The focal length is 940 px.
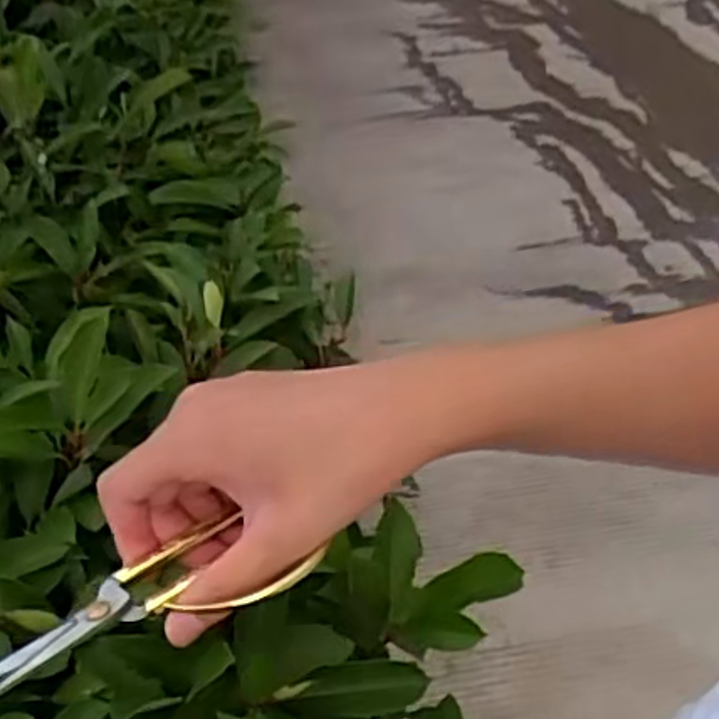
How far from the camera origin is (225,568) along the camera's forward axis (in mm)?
371

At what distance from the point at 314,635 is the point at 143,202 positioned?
1.710 feet

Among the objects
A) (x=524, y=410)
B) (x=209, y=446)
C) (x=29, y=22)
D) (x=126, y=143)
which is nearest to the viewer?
(x=209, y=446)

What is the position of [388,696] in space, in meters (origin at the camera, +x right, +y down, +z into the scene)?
(0.015, 0.173, 0.465)

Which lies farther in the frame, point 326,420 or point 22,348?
point 22,348

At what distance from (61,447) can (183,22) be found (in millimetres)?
780

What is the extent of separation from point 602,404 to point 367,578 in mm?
155

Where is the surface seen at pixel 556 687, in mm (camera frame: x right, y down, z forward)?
(375, 623, 1720)

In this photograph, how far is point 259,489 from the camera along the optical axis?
0.370 metres

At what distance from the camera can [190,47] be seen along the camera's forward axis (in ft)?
3.915

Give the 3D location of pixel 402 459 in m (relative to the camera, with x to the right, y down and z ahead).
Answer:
(0.017, 0.042, 0.382)

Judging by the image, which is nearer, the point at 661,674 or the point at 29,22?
the point at 29,22

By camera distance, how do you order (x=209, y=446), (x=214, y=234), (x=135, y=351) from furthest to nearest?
(x=214, y=234) > (x=135, y=351) > (x=209, y=446)

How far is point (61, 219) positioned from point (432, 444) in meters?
0.566

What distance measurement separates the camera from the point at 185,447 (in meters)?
0.368

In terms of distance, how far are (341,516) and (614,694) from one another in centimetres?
151.8

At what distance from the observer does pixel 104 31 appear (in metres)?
1.146

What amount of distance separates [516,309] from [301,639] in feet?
7.621

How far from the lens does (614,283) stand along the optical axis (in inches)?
111.80

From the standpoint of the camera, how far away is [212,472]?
1.215 ft

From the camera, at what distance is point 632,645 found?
1766 millimetres

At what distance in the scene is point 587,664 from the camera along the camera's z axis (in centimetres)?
174.9

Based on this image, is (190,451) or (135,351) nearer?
(190,451)
